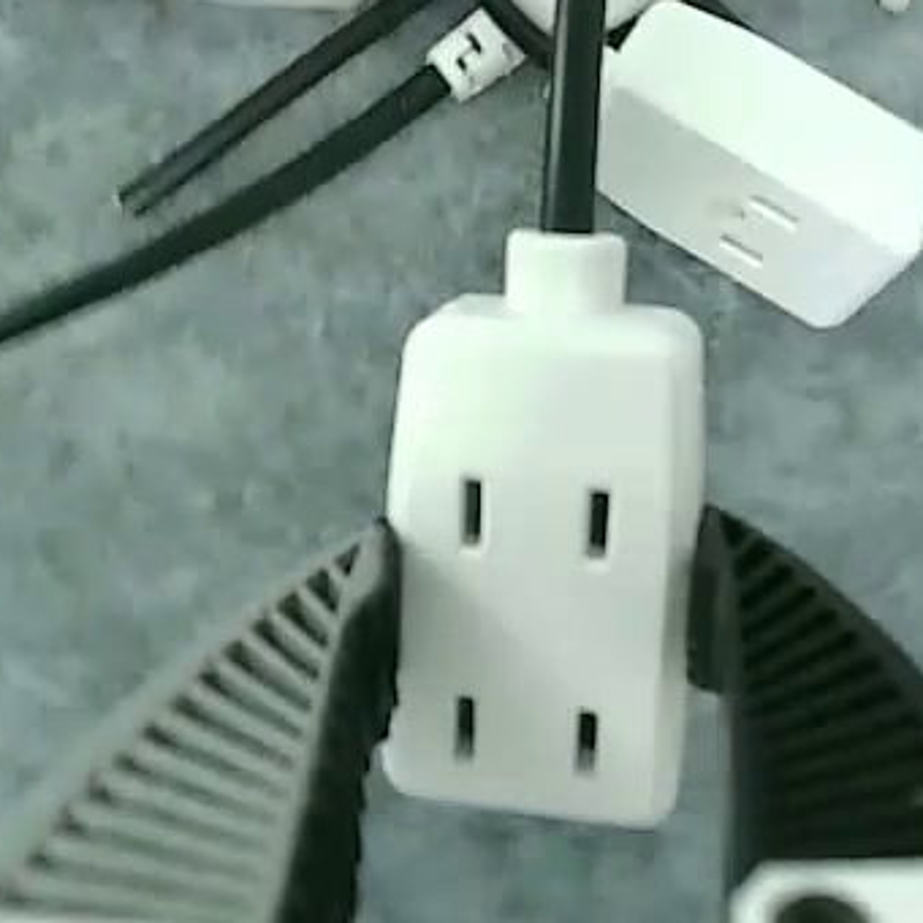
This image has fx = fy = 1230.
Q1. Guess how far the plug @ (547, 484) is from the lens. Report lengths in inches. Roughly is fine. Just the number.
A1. 5

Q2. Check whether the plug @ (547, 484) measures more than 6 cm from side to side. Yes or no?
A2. No

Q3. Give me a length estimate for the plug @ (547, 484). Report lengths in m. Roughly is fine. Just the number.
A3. 0.06

